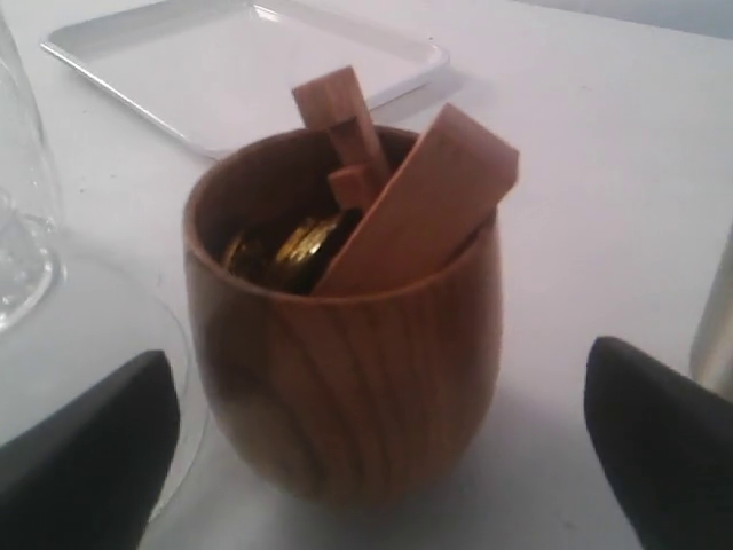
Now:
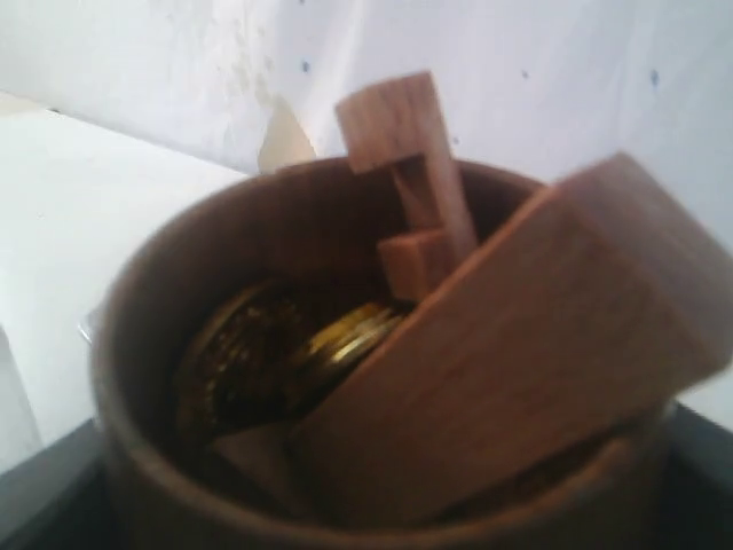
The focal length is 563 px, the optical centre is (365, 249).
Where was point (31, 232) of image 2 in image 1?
out of view
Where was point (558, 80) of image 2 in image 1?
out of view
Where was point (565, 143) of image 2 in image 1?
out of view
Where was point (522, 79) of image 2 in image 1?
out of view
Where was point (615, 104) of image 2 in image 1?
out of view
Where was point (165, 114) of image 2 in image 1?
out of view
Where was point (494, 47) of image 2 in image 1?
out of view
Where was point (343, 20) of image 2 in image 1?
out of view
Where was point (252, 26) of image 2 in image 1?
out of view
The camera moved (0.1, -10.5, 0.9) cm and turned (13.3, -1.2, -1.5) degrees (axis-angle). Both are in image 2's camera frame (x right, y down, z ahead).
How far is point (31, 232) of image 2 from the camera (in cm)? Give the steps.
In image 1: out of view, so can't triangulate
Depth by eye ≈ 56.2 cm
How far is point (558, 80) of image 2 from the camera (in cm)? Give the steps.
In image 1: out of view, so can't triangulate
Depth by eye ≈ 49.3 cm
